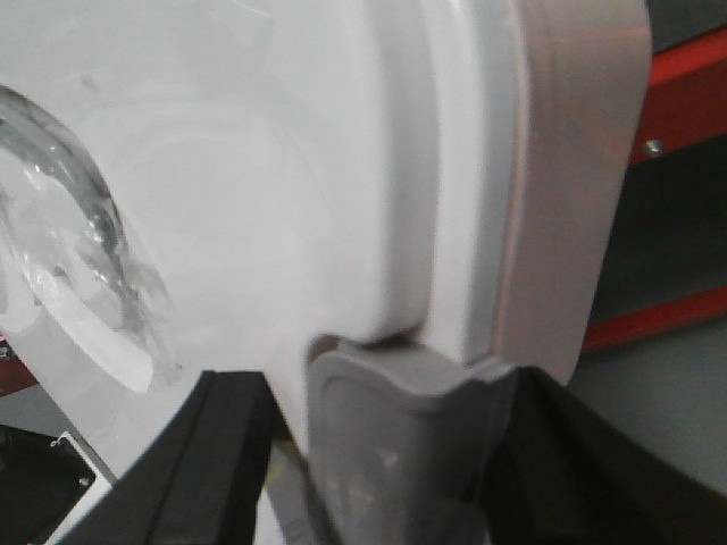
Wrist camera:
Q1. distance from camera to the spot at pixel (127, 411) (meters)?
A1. 0.234 m

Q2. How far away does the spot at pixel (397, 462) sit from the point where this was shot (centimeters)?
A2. 8.8 cm

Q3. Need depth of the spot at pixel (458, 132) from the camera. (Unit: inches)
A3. 3.0 in

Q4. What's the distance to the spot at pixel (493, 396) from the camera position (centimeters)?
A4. 8.9 cm

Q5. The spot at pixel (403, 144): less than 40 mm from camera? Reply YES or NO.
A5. NO

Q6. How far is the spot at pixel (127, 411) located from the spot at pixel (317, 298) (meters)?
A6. 0.172 m

